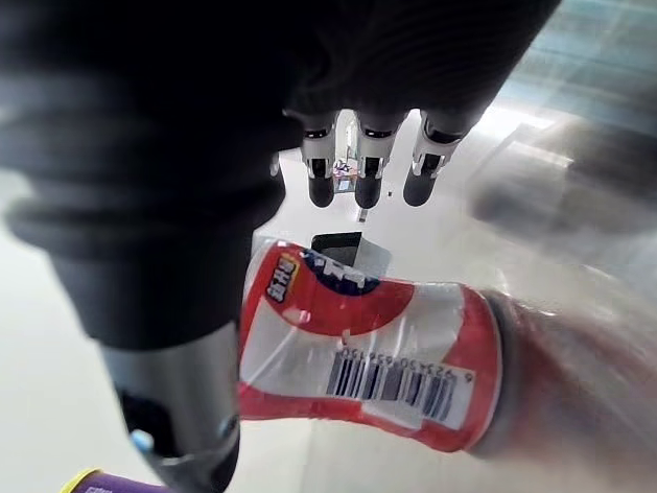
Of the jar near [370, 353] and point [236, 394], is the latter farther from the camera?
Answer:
no
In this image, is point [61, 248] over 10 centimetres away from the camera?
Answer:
no
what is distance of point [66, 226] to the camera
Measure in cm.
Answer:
Close to 5.9 centimetres.
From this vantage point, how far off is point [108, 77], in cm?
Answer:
3.5 centimetres from the camera.
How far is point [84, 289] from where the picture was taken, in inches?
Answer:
About 2.5 inches from the camera.
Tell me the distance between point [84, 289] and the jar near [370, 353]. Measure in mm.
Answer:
My estimate is 96 millimetres.
